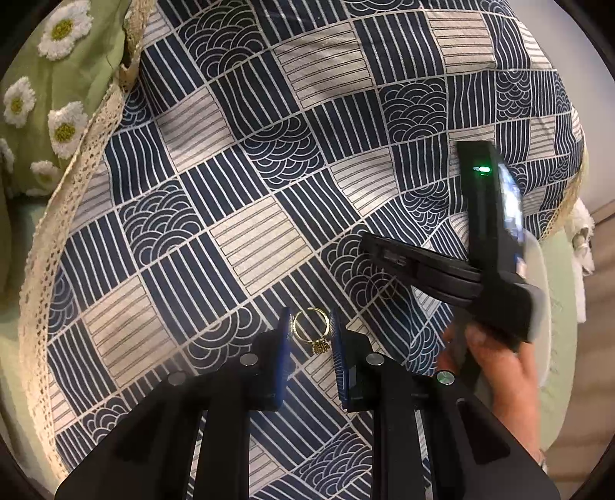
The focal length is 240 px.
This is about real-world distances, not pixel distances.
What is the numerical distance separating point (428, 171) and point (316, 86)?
0.568 ft

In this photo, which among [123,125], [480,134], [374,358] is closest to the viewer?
[374,358]

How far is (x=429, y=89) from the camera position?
0.168m

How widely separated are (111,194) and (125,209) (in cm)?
2.2

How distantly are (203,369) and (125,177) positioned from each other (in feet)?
0.621

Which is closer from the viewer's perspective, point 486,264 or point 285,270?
point 486,264

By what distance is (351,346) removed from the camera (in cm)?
8.6

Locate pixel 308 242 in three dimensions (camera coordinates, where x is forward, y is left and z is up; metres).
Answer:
(0.231, -0.003, 0.013)

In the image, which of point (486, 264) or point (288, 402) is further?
point (288, 402)

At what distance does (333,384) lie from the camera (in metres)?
0.192

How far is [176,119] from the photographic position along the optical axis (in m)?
0.183

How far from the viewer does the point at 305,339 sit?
0.199 m

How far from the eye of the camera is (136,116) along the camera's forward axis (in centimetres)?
16.3

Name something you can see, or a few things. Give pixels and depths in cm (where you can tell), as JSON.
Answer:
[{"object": "patterned cloth", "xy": [246, 239], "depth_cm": 21.2}, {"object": "gold ring", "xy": [310, 326]}]

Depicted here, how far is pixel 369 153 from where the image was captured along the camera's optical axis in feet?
0.800

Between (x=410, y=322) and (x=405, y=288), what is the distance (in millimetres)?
39

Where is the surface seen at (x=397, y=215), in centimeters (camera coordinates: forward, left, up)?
(28.1, -11.5, 5.1)

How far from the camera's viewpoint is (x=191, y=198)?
0.206 m
